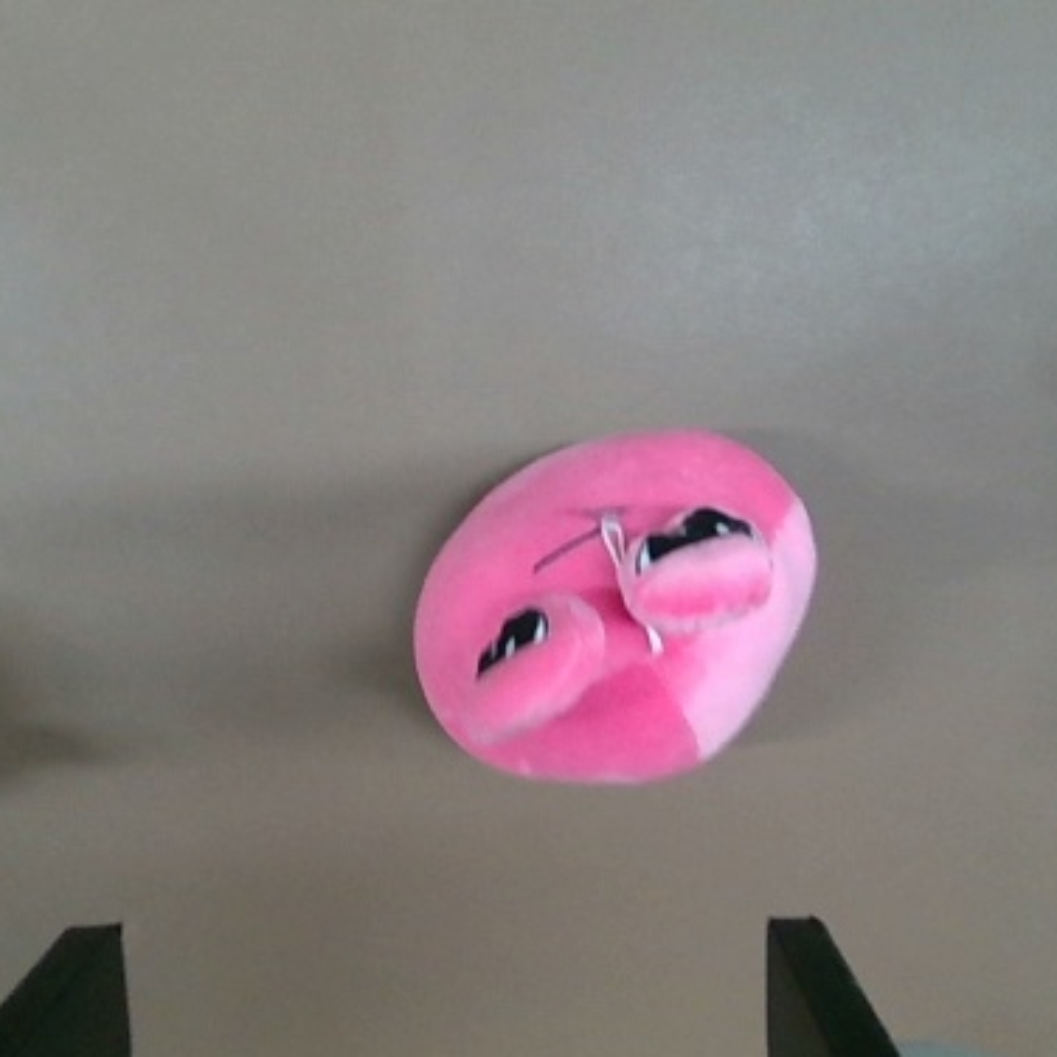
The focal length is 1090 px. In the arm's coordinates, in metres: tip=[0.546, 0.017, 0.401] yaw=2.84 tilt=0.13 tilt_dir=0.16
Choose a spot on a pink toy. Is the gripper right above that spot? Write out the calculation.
Pink toy: at (611, 608)
Spot straight below the gripper: (561, 591)
Offset right in the picture ≈ 0.018 m
Offset up in the picture ≈ -0.009 m
Picture right, in the arm's axes = (cos(yaw), sin(yaw)) = (cos(2.84), sin(2.84)) = (-0.955, 0.297)
Picture up, in the arm's axes = (-sin(yaw), cos(yaw)) = (-0.297, -0.955)
Move = offset right × picture right + offset up × picture up = 0.018 × (-0.955, 0.297) + (-0.009) × (-0.297, -0.955) = (-0.015, 0.014) m
New position = tip + move = (0.546, 0.017) + (-0.015, 0.014) = (0.531, 0.031) m
Length of the move = √((-0.015)² + 0.014²) = 0.021 m
Lined up (within 0.02 m)? 0.021 ≥ 0.02, so no
